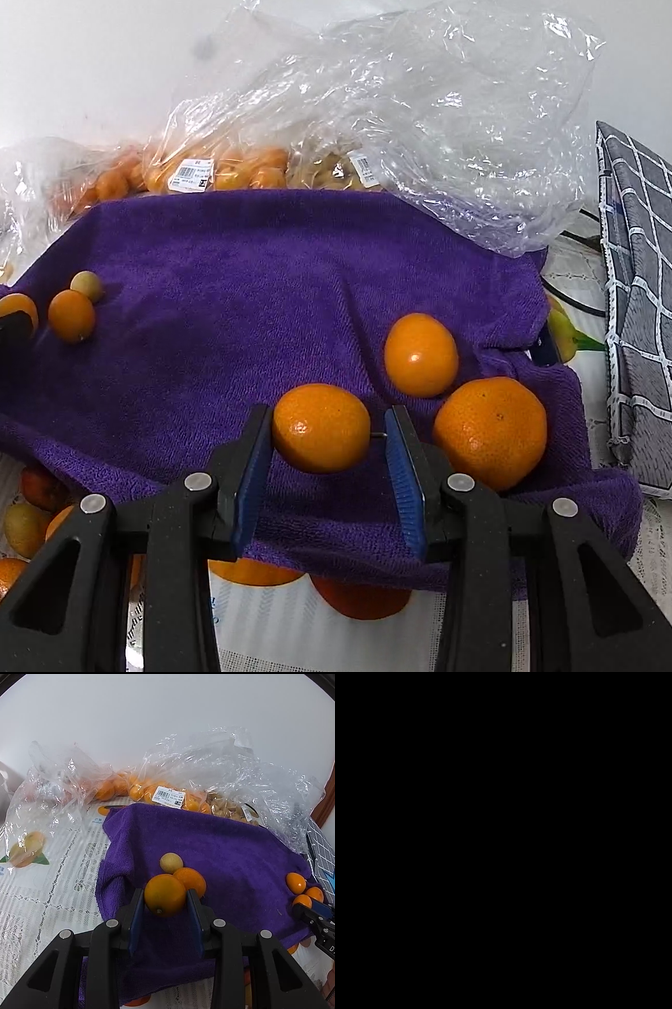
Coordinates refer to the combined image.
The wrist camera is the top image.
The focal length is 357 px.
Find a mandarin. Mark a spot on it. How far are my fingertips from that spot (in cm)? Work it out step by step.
Where the fingertips would meet: pixel (332, 422), depth ≈ 12.9 cm
Mandarin: pixel (320, 426), depth ≈ 10.5 cm
Ahead = object depth − fingertip depth = 10.5 − 12.9 = -2.4 cm
Right of the fingertips ≈ -0.4 cm
Down from the fingertips ≈ -0.5 cm
Straight-line distance = √(ahead² + right² + down²) = √((-2.4)² + (-0.4)² + (-0.5)²) = 2.5 cm
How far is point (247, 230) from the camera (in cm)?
24.6
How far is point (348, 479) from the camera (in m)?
0.125
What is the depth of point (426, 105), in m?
0.229
